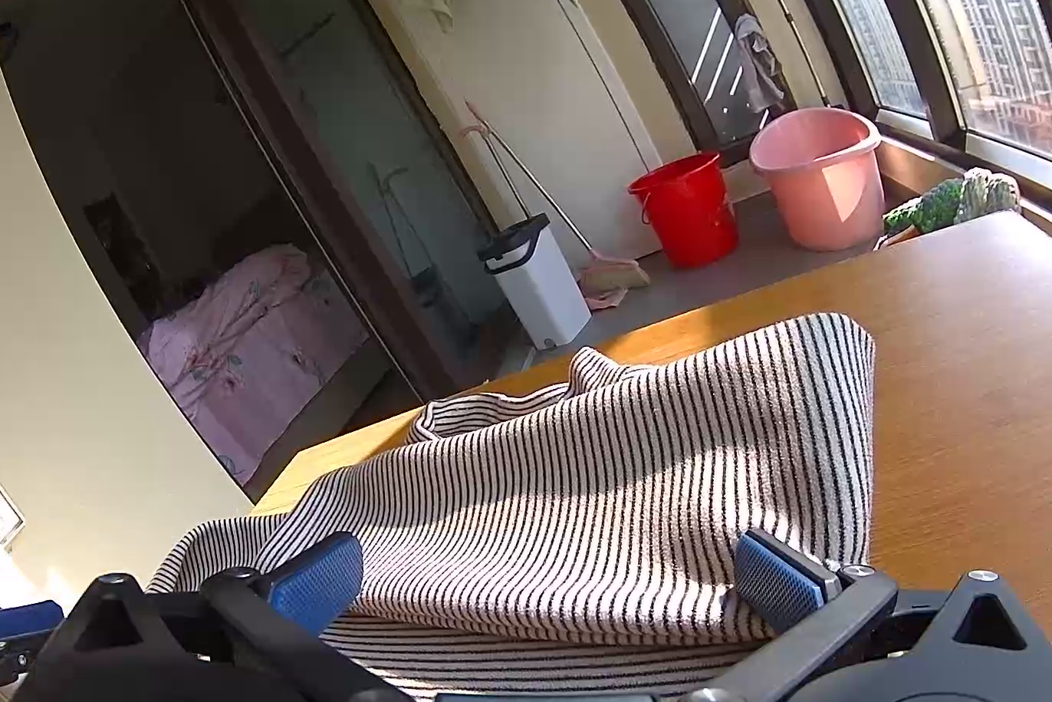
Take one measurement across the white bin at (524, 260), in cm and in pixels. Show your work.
Physical size ≈ 22.9 cm
Edges: (507, 299), (570, 270)
Size in pixels = √((570 - 507)² + (299 - 270)²) = 69 px
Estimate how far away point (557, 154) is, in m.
1.98
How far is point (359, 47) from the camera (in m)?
1.75
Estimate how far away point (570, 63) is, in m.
1.81
